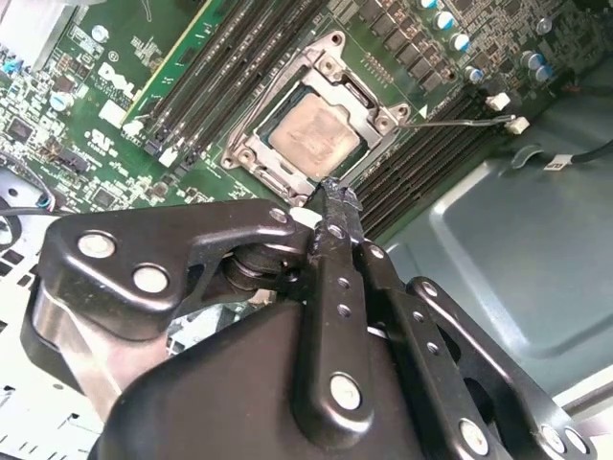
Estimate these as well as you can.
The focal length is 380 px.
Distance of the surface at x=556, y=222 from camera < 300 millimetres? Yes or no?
Yes

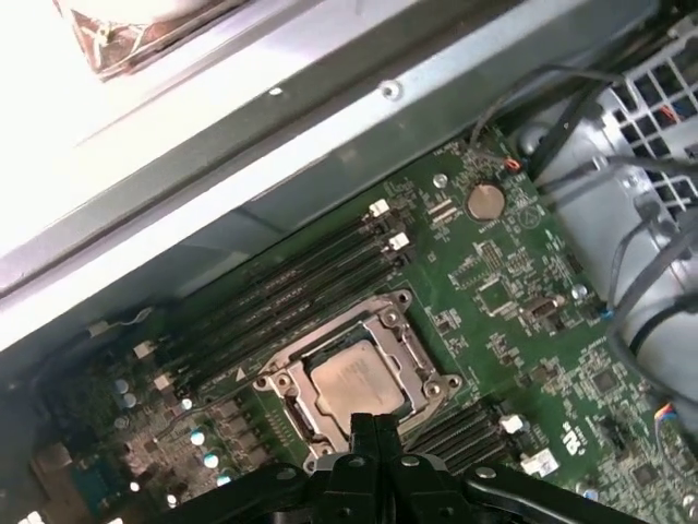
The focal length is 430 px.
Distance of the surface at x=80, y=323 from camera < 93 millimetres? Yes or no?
No

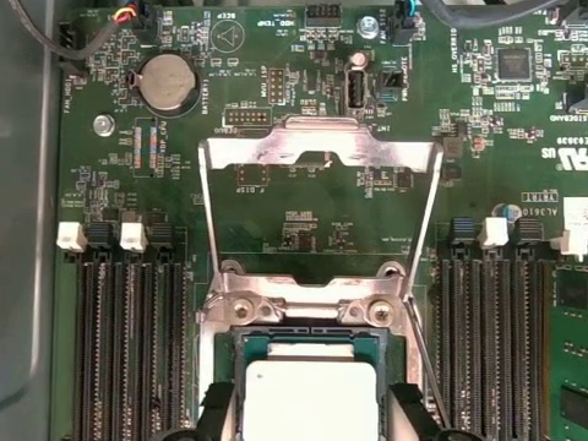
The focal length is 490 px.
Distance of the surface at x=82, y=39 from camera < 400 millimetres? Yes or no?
Yes

